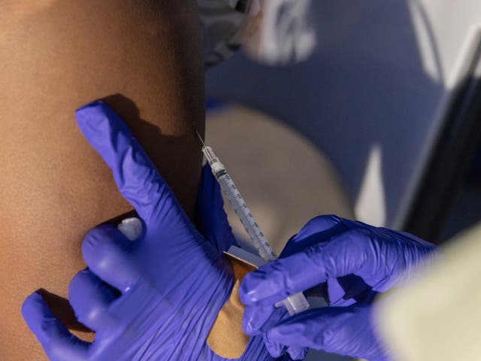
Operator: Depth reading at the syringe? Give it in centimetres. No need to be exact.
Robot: 41
